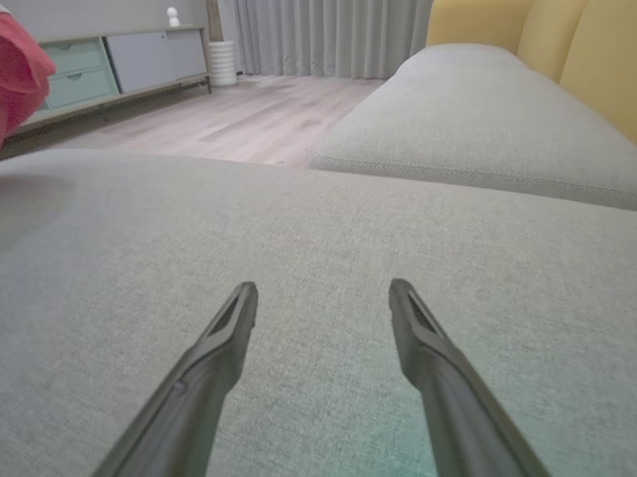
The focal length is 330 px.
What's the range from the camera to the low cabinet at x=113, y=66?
82.5 in.
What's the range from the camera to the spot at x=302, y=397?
5.3 in.
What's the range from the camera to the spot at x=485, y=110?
24.3 in.
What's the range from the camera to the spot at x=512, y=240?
9.1 in.
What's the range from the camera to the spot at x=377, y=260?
8.3 in.
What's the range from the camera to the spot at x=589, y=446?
4.5 in.
